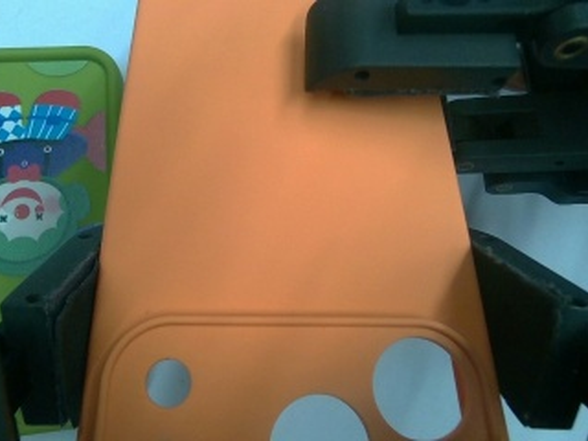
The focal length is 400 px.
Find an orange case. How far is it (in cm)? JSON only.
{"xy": [285, 252], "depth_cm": 7.2}
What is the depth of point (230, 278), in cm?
7.1
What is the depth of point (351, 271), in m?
0.072
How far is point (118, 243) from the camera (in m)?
0.073
